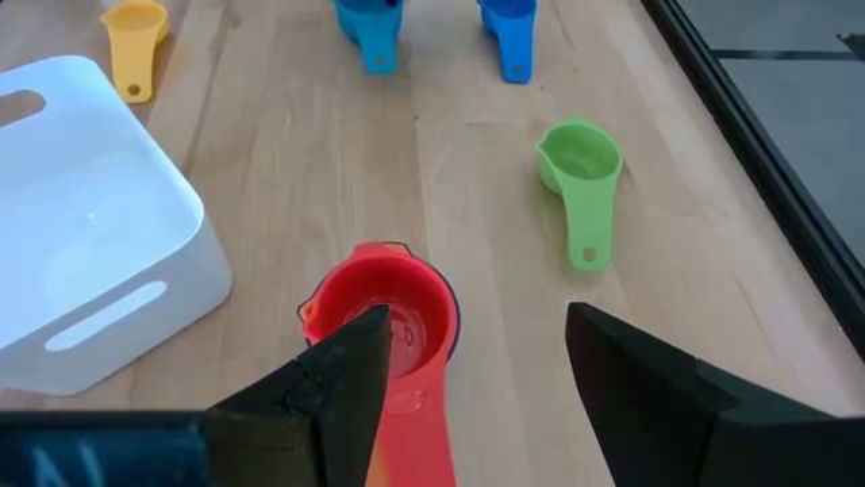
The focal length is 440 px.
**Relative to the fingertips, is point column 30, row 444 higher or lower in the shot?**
Lower.

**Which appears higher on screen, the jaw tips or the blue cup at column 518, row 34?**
The blue cup at column 518, row 34.

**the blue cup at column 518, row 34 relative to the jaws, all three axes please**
Right: 7.4 centimeters, up: 10.2 centimeters and forward: 39.5 centimeters.

